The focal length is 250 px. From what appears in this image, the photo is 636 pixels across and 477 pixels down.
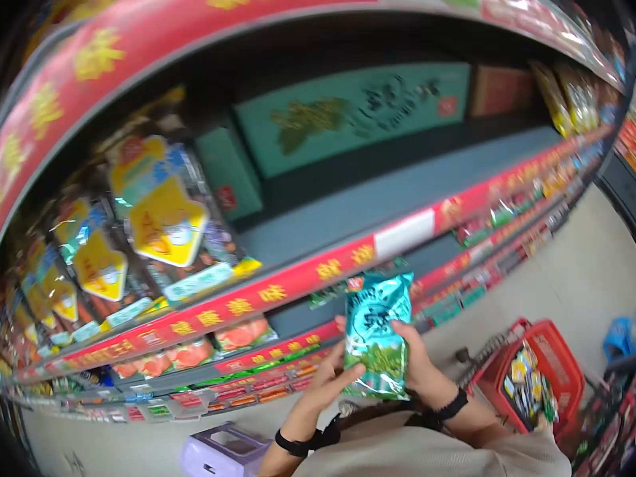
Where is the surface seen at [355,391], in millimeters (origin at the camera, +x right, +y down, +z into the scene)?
(50, 216, 294)

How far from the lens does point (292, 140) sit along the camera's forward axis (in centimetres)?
29.9

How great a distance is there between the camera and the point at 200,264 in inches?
8.57

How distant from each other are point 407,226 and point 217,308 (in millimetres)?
226

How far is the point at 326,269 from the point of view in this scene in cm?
25.7

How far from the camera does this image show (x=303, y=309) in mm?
471

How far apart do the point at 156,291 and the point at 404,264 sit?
43.2 cm

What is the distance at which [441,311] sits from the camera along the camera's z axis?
105.1cm

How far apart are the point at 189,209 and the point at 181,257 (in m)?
0.05

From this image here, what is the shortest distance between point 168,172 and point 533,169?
20.27 inches

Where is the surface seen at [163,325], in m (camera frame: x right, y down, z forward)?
(-0.184, 0.102, 0.236)

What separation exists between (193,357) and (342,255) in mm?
392

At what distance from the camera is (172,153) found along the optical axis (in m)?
0.17

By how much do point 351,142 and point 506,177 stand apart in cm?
24.0

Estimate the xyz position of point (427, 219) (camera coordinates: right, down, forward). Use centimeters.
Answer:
(12.7, -2.3, 26.2)

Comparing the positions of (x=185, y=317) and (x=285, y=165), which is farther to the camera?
(x=285, y=165)

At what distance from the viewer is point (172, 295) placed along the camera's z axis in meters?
0.22

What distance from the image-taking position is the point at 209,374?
43.1cm

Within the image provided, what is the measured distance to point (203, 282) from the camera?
0.738 feet
